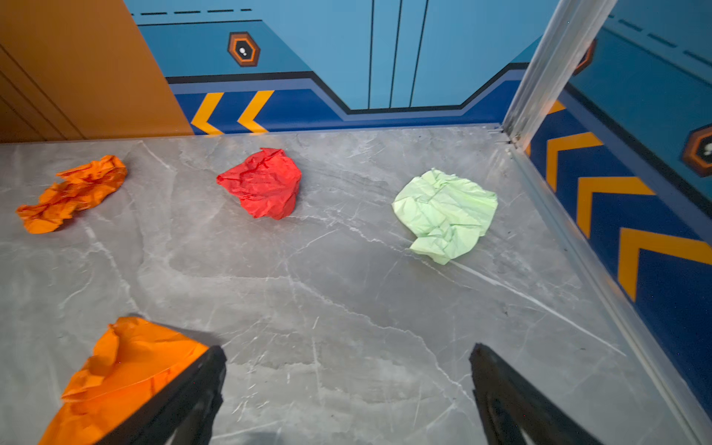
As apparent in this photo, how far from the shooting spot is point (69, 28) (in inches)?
13.40

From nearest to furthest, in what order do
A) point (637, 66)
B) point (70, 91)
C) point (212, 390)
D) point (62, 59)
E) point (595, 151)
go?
point (212, 390) < point (637, 66) < point (595, 151) < point (62, 59) < point (70, 91)

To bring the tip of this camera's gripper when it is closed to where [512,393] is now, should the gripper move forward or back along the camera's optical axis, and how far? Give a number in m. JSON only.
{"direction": "back", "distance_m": 0.023}

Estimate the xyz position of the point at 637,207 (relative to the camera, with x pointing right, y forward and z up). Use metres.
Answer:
(0.331, 0.284, 0.008)

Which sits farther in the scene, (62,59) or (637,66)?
(62,59)

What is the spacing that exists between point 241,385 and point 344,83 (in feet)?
1.30

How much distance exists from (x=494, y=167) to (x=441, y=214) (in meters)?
0.14

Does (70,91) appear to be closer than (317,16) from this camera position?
No

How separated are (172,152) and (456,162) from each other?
1.461ft

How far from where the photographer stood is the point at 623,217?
29.9 cm

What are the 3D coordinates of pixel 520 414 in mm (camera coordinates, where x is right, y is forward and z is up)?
(47, 69, -51)

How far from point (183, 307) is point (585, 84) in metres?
0.56

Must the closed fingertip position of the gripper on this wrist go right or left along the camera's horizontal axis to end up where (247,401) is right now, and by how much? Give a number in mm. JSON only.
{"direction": "left", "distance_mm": 82}

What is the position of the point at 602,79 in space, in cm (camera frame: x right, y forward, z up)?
(32.5, 31.8, 16.1)

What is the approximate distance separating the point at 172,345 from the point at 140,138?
41.5 cm

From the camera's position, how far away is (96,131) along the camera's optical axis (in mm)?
454

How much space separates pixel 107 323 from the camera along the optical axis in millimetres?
246

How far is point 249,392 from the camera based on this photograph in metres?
0.21

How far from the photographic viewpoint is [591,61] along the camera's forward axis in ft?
1.08

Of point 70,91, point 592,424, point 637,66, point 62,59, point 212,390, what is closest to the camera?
point 212,390

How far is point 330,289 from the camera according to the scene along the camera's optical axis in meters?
0.26

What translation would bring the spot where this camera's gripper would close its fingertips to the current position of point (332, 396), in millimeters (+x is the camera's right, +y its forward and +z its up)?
(-11, 113, -91)

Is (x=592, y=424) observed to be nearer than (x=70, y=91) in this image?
Yes

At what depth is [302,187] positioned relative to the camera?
0.35m

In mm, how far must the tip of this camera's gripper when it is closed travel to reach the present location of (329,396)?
146

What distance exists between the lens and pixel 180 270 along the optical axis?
0.28 metres

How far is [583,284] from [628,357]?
63mm
